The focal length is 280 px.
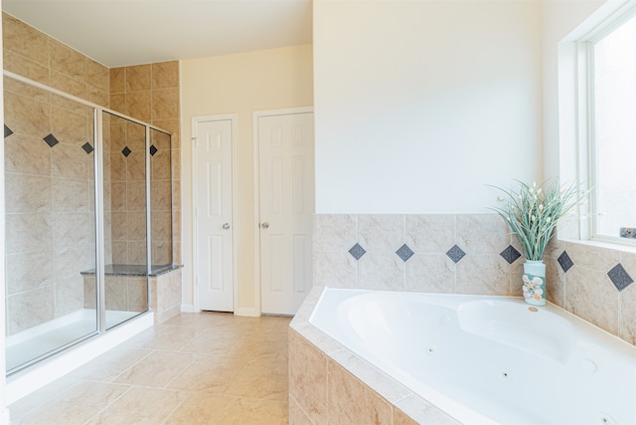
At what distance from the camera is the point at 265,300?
2.76 m

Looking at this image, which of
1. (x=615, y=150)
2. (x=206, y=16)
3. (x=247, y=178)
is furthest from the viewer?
(x=247, y=178)

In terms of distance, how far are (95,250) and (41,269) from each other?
0.59 metres

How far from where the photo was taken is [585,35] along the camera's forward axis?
1.48m

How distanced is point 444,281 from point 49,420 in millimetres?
2291

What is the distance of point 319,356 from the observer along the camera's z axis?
1.10 m

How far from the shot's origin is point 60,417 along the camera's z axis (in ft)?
4.64

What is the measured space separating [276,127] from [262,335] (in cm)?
190

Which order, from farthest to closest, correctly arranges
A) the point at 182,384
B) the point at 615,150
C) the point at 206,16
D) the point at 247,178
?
the point at 247,178
the point at 206,16
the point at 182,384
the point at 615,150

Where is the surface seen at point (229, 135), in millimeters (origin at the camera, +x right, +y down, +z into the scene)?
(-903, -777, 2807)

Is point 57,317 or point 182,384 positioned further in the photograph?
point 57,317

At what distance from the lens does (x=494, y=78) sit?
5.72ft

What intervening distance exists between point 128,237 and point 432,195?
2846 millimetres

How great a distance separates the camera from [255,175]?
2.73 meters

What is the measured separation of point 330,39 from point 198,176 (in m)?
1.83

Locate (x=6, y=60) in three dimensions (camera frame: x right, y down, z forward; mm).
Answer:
(-2416, -1179, 2145)

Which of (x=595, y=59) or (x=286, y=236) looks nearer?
(x=595, y=59)

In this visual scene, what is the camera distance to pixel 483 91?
5.75ft

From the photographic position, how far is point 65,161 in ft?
8.12

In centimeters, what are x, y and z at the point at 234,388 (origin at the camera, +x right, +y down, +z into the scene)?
(-49, 104, 163)

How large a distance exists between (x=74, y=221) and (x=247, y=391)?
2.26 meters

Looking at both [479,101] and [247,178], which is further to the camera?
[247,178]

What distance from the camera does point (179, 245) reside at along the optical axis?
114 inches
